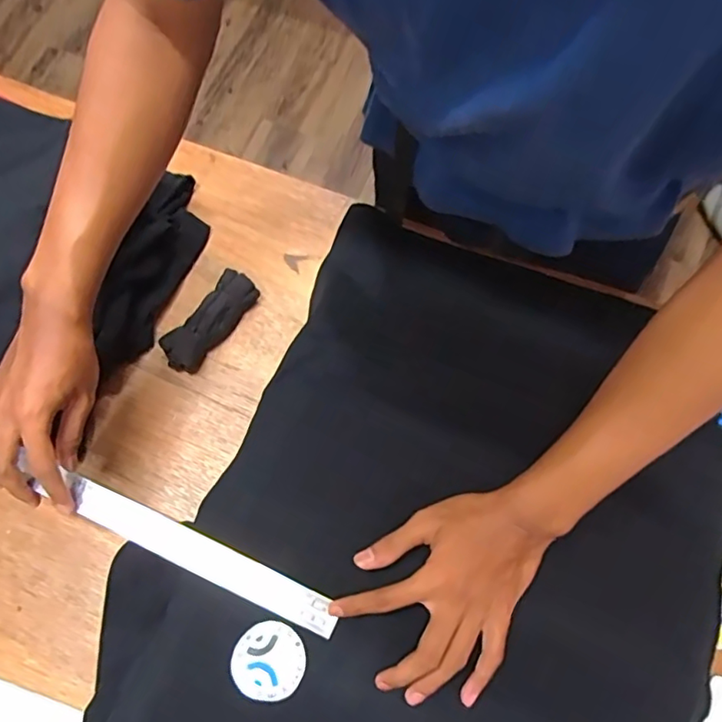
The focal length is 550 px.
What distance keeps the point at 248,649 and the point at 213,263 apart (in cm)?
43.9

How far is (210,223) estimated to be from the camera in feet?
2.31

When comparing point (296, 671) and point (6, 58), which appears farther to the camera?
point (6, 58)

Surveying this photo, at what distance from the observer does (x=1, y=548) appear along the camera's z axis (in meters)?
0.53

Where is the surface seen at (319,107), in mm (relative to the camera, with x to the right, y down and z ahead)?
(-135, -767, 1810)

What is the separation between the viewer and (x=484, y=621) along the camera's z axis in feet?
1.35

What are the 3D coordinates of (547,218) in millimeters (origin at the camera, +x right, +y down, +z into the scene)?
(163, -121, 515)

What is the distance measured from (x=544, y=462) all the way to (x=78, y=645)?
1.546 ft

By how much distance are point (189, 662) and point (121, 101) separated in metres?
0.43

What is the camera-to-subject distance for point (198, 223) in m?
0.68

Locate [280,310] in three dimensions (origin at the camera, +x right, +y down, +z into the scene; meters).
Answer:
(-0.095, -0.054, 0.654)

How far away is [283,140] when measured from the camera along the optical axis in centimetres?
180.7

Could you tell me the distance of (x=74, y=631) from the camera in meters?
0.51

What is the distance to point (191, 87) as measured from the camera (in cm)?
45.3

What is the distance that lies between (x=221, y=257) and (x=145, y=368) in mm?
163

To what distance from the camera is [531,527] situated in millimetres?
413

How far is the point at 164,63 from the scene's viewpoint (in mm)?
429

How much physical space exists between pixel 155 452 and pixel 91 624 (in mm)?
182

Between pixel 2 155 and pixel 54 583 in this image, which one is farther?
pixel 2 155

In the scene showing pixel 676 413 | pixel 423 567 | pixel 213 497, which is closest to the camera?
pixel 676 413

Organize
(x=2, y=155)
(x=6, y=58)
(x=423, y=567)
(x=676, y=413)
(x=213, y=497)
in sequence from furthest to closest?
(x=6, y=58), (x=2, y=155), (x=213, y=497), (x=423, y=567), (x=676, y=413)

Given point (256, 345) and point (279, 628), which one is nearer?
point (279, 628)

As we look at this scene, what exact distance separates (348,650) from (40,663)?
1.041 feet
